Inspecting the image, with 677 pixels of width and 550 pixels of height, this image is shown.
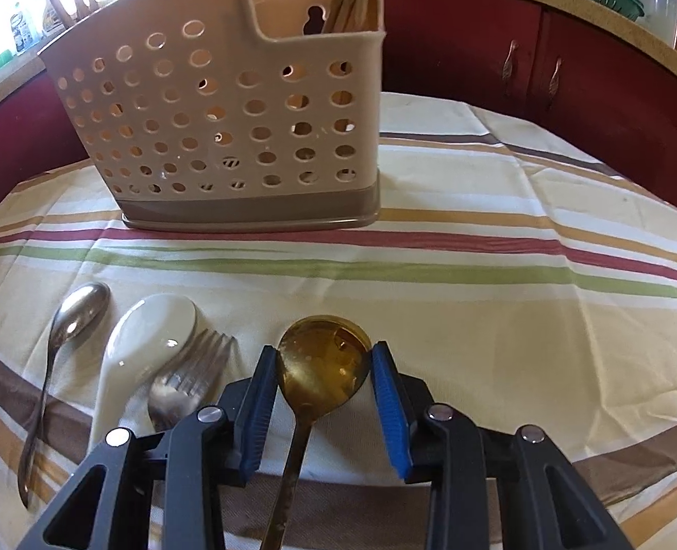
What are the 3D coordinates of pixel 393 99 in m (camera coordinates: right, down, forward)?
(0.066, -0.203, 0.323)

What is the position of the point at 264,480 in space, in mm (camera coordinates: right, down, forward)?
(-27, 78, 99)

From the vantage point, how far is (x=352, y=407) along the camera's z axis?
11.6 cm

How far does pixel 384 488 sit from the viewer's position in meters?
0.10

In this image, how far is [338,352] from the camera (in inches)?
4.47

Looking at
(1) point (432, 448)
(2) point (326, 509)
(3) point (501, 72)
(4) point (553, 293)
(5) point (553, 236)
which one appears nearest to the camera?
(1) point (432, 448)

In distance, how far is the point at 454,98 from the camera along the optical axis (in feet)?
1.56

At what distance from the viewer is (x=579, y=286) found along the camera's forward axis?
5.62 inches

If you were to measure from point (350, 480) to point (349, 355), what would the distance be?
4.9 cm

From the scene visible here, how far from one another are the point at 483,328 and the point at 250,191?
135 mm

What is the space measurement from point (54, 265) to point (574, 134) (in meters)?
0.69

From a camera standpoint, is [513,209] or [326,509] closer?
[326,509]

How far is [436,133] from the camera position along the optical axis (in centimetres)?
25.8

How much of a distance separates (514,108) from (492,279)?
17.52 inches

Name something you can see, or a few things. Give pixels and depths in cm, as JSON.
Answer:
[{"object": "steel fork", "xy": [188, 377], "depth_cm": 11.8}, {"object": "beige perforated utensil caddy", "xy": [234, 130], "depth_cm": 12.8}, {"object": "dull gold spoon", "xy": [322, 357], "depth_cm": 11.1}, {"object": "white ceramic soup spoon", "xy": [141, 351], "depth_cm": 11.4}, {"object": "bench", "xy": [513, 285], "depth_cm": 14.6}, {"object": "steel spoon", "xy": [67, 326], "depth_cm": 12.9}]

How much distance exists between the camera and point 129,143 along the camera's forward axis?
132 millimetres

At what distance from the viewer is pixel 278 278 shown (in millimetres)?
155

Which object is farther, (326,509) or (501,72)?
(501,72)
